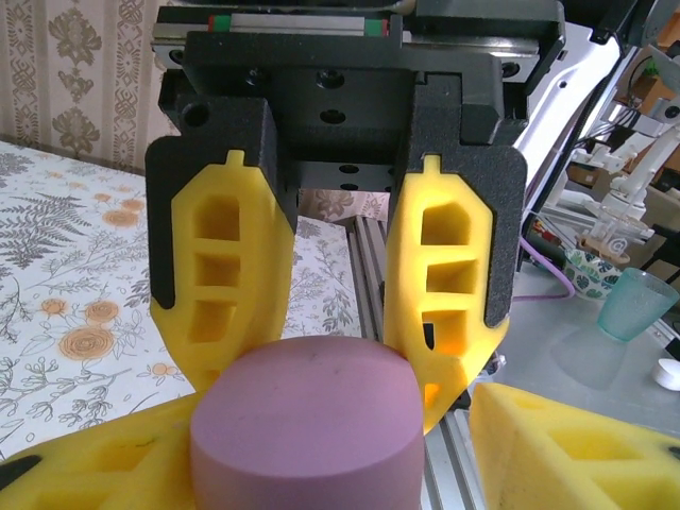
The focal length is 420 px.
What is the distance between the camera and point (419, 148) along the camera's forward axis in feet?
0.288

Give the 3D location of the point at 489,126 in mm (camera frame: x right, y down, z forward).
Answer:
(31, -27, 87)

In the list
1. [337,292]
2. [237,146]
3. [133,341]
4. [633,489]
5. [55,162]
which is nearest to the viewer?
[633,489]

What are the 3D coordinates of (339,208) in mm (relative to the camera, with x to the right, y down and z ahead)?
(-7, -84, 740)

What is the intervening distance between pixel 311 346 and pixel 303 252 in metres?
0.496

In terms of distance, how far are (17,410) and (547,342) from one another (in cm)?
59.7

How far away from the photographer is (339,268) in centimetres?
57.6

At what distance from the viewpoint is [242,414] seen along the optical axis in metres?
0.067

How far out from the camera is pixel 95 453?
66 mm

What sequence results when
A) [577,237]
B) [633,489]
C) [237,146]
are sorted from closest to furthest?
[633,489], [237,146], [577,237]

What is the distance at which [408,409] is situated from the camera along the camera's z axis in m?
0.070

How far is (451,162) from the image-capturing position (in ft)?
0.288

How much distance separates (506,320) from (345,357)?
0.037 meters

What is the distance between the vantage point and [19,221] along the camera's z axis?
45.2 centimetres

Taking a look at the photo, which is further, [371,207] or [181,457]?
[371,207]

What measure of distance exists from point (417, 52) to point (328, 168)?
0.051 metres

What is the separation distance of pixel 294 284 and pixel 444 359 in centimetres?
42.8

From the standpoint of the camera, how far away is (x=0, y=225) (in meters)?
0.438

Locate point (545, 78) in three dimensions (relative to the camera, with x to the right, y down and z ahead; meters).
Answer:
(0.166, -0.146, 0.336)

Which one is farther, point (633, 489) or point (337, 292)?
point (337, 292)

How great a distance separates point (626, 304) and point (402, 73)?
689 mm

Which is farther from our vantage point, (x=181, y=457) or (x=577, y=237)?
(x=577, y=237)

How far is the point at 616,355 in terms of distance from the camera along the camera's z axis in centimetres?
61.1
